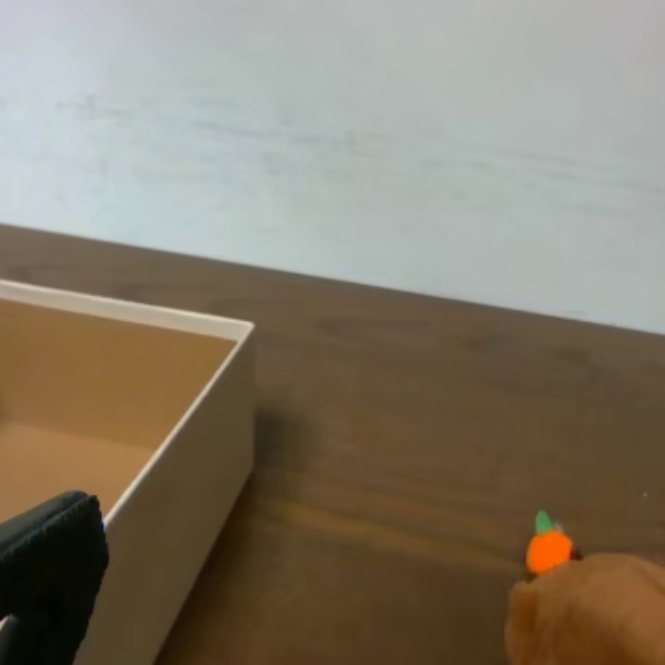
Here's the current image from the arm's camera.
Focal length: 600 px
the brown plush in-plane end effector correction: 7.8 cm right / 11.1 cm down.
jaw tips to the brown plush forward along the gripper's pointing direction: 8.3 cm.
